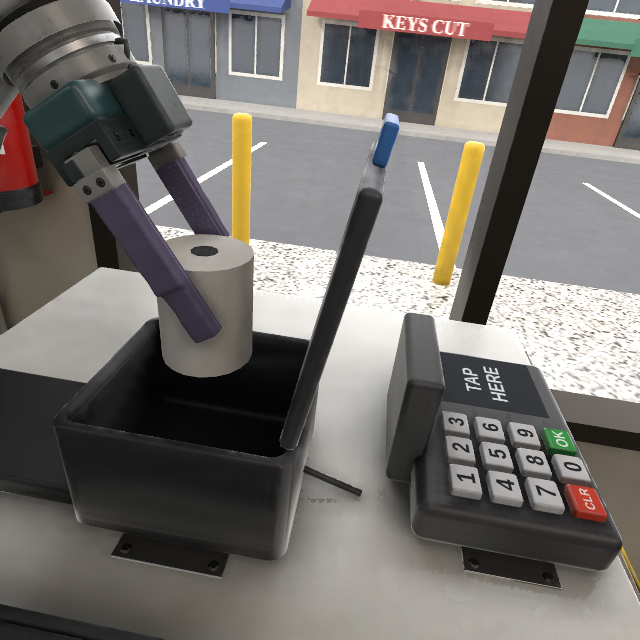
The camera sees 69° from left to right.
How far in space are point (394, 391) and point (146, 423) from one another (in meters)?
0.231

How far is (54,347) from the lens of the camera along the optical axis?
0.527 m

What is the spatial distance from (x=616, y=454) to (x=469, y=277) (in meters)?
0.552

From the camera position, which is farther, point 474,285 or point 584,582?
point 474,285

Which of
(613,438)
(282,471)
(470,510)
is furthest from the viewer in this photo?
(613,438)

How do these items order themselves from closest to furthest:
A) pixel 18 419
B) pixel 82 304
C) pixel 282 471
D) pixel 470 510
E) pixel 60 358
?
pixel 282 471 → pixel 470 510 → pixel 18 419 → pixel 60 358 → pixel 82 304

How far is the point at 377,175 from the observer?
0.717 feet

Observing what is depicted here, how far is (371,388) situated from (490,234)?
470 mm

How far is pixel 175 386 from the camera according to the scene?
1.467ft

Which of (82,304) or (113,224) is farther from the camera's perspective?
(82,304)

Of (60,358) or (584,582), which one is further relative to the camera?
(60,358)

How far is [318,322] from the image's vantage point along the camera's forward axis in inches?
9.01

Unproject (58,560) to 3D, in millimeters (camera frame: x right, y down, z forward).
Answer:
(-180, 165, 316)

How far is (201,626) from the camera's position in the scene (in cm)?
28.9

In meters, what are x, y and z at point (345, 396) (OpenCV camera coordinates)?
(0.028, 0.083, 0.501)

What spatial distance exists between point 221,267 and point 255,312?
36.5cm

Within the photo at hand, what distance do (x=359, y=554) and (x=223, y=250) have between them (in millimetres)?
242

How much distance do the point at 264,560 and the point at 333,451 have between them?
12.4 centimetres

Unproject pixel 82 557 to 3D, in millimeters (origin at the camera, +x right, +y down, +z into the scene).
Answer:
(-165, 165, 320)

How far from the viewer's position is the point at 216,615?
29.5 cm

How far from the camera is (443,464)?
0.374 m

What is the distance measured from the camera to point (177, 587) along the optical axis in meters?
0.308

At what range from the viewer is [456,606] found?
1.034 feet
